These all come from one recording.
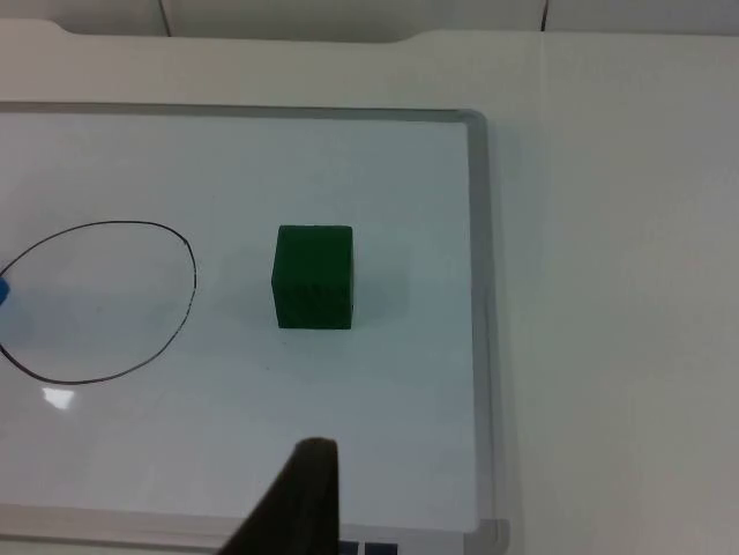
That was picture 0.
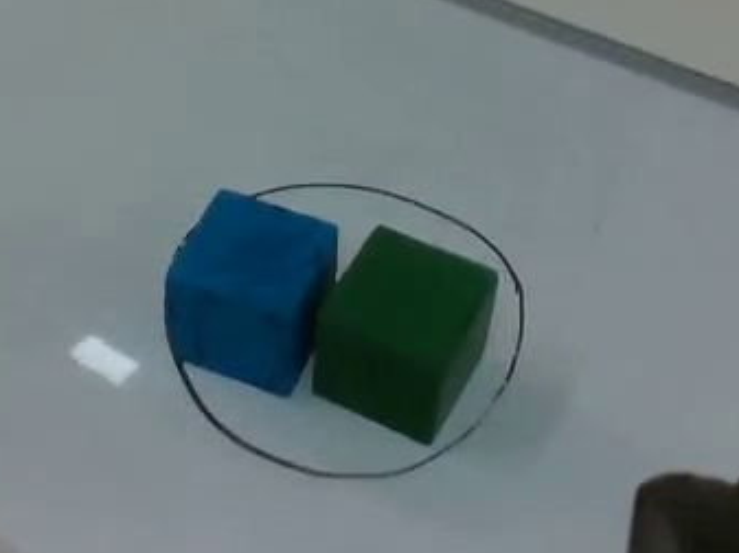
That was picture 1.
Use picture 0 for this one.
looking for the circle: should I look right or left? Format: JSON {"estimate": "left"}
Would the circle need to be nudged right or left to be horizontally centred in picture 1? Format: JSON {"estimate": "right"}
